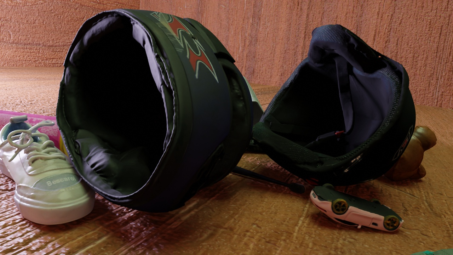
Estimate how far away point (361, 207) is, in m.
0.41
